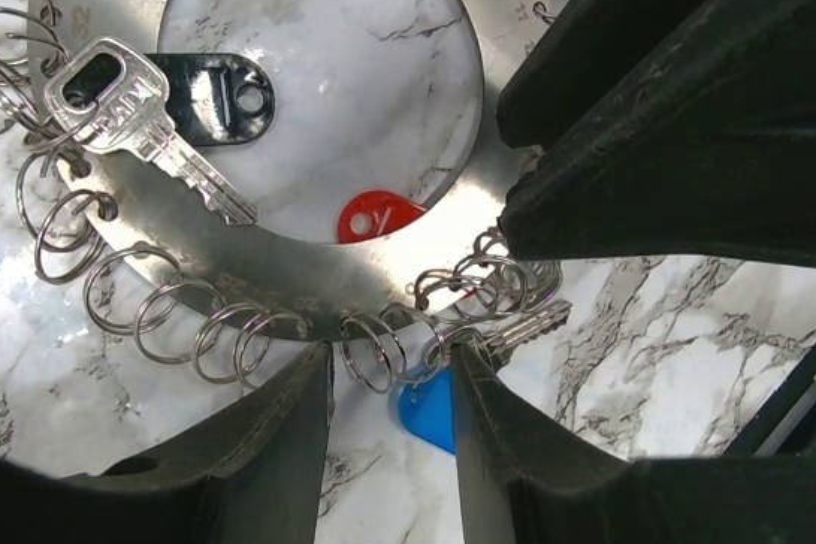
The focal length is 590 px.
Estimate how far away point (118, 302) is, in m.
0.145
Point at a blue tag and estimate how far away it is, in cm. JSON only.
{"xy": [426, 417], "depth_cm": 17.5}
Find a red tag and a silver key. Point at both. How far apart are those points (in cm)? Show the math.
Red tag: pixel (375, 212), depth ~ 16.4 cm
Silver key: pixel (127, 118), depth ~ 13.7 cm
Difference in the image plane ~ 6.0 cm
Depth difference = 16.4 - 13.7 = 2.7 cm
Total distance = sqrt(difference in the image plane**2 + depth difference**2) = sqrt(6.0**2 + 2.7**2) = 6.6 cm
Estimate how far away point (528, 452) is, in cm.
8.0
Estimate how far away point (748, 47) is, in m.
0.061
